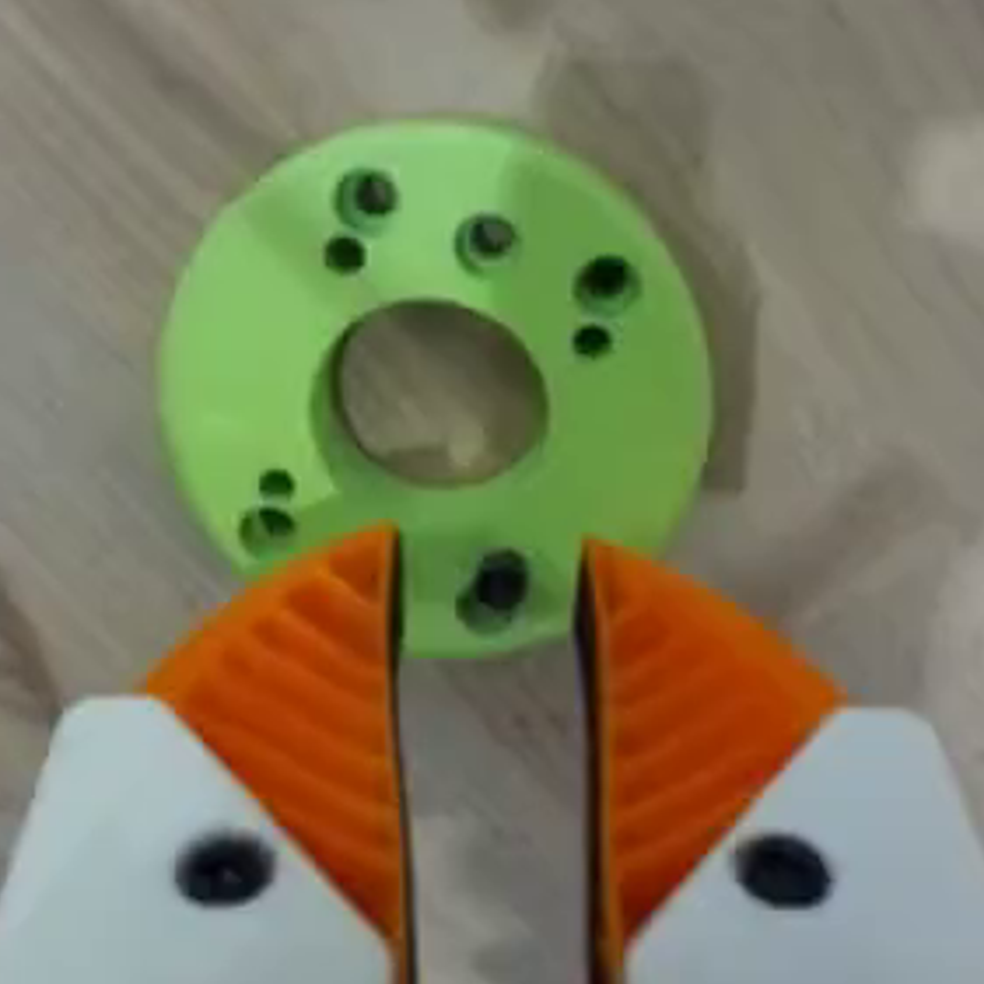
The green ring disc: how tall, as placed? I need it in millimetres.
It's 24 mm tall.
